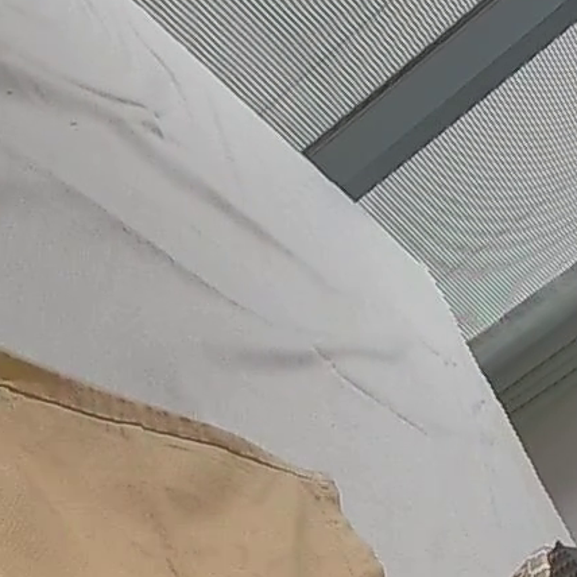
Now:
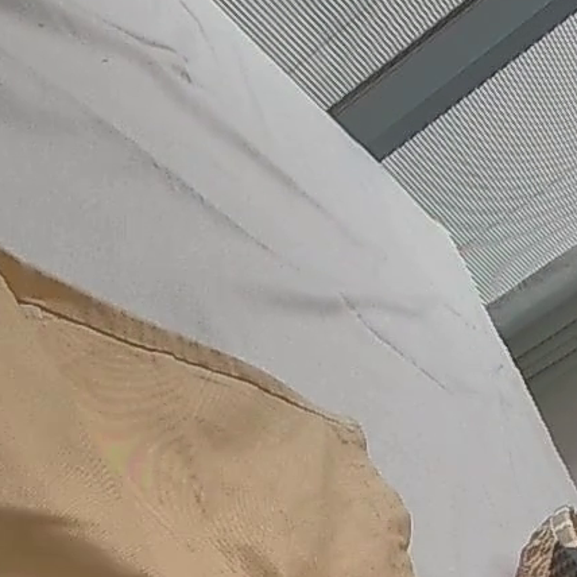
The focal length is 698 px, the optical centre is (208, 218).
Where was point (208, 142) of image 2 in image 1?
[179, 199]
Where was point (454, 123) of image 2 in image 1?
[435, 154]
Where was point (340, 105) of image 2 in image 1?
[317, 144]
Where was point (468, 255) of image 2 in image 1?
[449, 289]
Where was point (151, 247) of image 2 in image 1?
[120, 314]
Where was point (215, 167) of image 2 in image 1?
[185, 225]
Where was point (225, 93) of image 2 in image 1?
[197, 145]
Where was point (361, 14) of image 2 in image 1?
[334, 55]
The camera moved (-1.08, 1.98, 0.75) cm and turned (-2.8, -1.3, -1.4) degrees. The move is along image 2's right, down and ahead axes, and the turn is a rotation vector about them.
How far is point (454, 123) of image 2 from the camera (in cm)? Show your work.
Same point in image 1: (435, 154)
Lens distortion: too large to triangulate
Depth by eye ≈ 144.0 cm
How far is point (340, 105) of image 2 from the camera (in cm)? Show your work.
Same point in image 1: (317, 144)
Lens distortion: small
Without the rotation = (317, 144) rotated by (2.8, 1.3, 1.4) degrees = (336, 112)
Shift in y = 112 − 105 = 7 px, too small to triangulate
Depth by eye ≈ 149.7 cm
